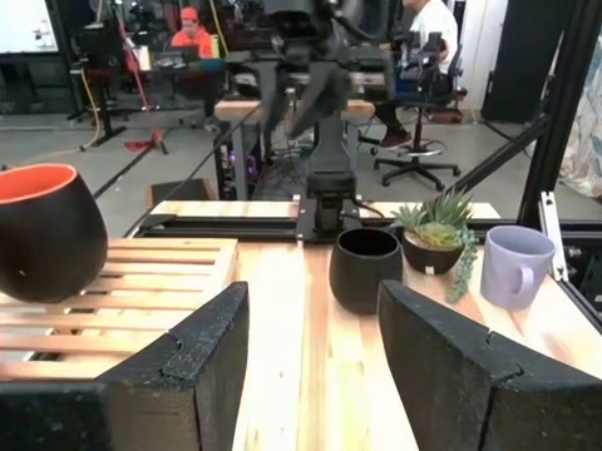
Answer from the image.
The range from the camera to the spot at pixel [70, 123] is 5.10 m.
The z-distance from the camera to the spot at pixel [566, 247] is 0.81 m.
From where the picture was taken, the spot at pixel [498, 120] is about 5.16 m away.
The range from the camera to the spot at pixel [420, 58] is 2.32 m.
In camera coordinates, the spot at pixel [443, 154] has a depth of 4.12 m.
The range from the camera to the spot at pixel [526, 77] is 4.86 m.
